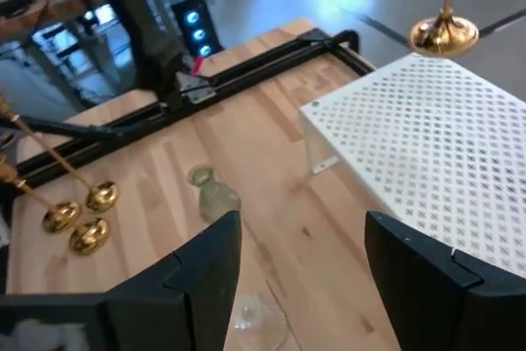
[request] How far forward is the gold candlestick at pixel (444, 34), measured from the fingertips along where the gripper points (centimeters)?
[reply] 25 centimetres
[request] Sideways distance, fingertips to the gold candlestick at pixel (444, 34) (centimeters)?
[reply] right: 15 centimetres
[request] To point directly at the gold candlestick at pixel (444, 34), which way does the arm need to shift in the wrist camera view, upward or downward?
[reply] up
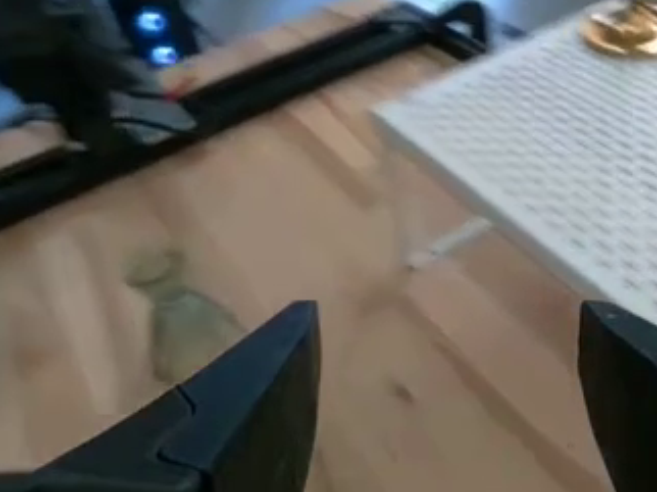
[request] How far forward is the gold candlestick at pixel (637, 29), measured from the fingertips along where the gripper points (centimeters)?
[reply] 34 centimetres
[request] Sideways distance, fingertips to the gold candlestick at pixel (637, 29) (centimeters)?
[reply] right: 14 centimetres
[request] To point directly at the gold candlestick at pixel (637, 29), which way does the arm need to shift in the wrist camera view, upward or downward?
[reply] up
